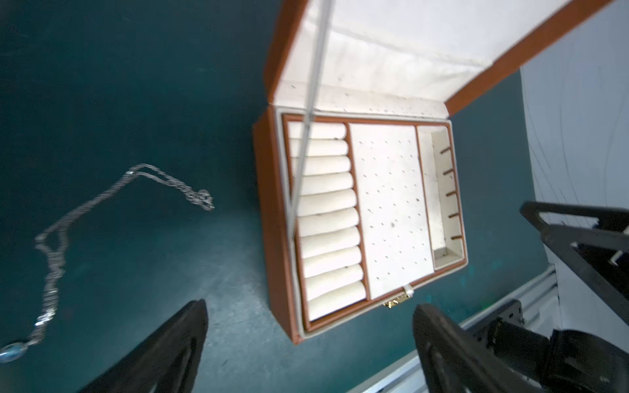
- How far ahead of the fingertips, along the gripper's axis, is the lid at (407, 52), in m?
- 0.145 metres
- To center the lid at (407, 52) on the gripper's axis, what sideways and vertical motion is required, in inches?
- right by 3.1 inches, up by 4.0 inches
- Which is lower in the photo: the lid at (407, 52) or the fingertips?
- the fingertips
